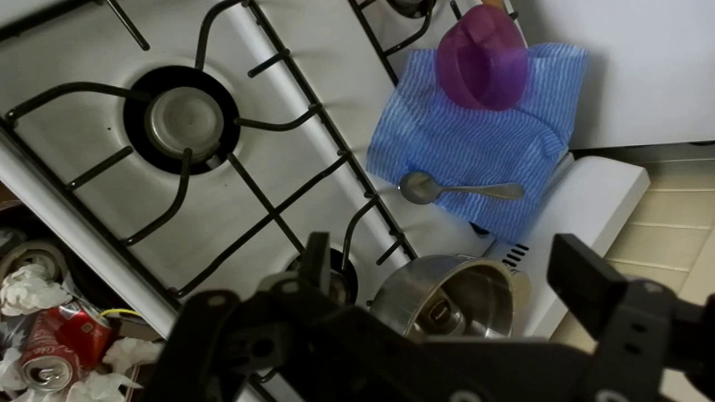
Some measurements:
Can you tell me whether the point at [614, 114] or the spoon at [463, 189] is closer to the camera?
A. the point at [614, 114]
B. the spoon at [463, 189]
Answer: B
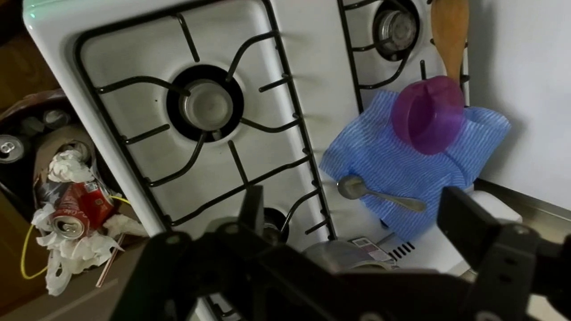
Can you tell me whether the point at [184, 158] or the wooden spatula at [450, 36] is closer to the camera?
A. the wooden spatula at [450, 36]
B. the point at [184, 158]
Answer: B
